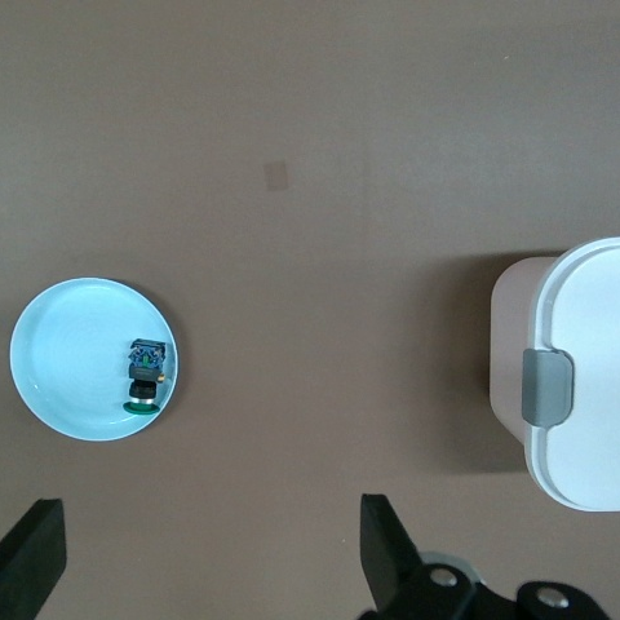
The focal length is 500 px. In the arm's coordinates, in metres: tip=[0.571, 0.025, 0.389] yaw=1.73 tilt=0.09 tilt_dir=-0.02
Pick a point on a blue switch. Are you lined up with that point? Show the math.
Blue switch: at (146, 376)
Where the gripper would land: (243, 308)
Error right in the picture ≈ -0.105 m
Error up in the picture ≈ -0.067 m
Picture right, in the arm's axes = (cos(yaw), sin(yaw)) = (cos(1.73), sin(1.73)) = (-0.159, 0.987)
Picture up, in the arm's axes = (-sin(yaw), cos(yaw)) = (-0.987, -0.159)
Move = error right × picture right + error up × picture up = -0.105 × (-0.159, 0.987) + (-0.067) × (-0.987, -0.159) = (0.083, -0.093) m
New position = tip + move = (0.571, 0.025) + (0.083, -0.093) = (0.654, -0.068) m
Length of the move = √(0.083² + (-0.093)²) = 0.125 m
Lined up (within 0.02 m)? 0.125 ≥ 0.02, so no
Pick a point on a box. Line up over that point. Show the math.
Box: at (605, 376)
Where the gripper would land: (243, 308)
Error right in the picture ≈ 0.298 m
Error up in the picture ≈ -0.037 m
Picture right, in the arm's axes = (cos(yaw), sin(yaw)) = (cos(1.73), sin(1.73)) = (-0.159, 0.987)
Picture up, in the arm's axes = (-sin(yaw), cos(yaw)) = (-0.987, -0.159)
Move = error right × picture right + error up × picture up = 0.298 × (-0.159, 0.987) + (-0.037) × (-0.987, -0.159) = (-0.011, 0.300) m
New position = tip + move = (0.571, 0.025) + (-0.011, 0.300) = (0.560, 0.325) m
Length of the move = √((-0.011)² + 0.300²) = 0.300 m
Lined up before moving (within 0.02 m)? 0.300 ≥ 0.02, so no
